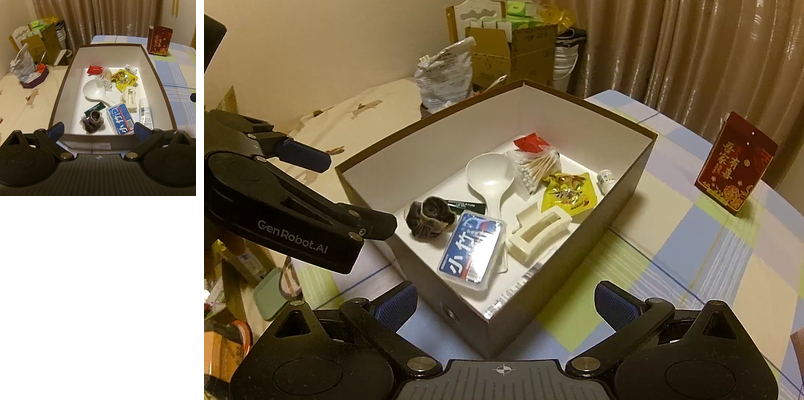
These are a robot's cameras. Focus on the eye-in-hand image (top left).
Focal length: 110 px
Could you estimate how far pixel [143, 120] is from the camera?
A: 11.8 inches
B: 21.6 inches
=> A
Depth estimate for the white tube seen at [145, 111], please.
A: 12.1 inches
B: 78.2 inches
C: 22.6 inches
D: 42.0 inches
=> A
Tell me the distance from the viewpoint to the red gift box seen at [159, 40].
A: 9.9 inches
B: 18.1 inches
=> B
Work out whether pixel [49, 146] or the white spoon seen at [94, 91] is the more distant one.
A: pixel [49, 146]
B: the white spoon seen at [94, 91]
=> B
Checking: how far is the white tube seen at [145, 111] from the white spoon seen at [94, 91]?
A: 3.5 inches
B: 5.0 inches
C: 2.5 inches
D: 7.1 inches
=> D
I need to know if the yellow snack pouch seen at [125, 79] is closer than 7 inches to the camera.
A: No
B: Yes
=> A
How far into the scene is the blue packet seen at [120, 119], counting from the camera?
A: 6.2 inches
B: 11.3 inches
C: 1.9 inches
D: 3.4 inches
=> B
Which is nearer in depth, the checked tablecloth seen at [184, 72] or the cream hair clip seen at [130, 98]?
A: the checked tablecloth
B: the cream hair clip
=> B
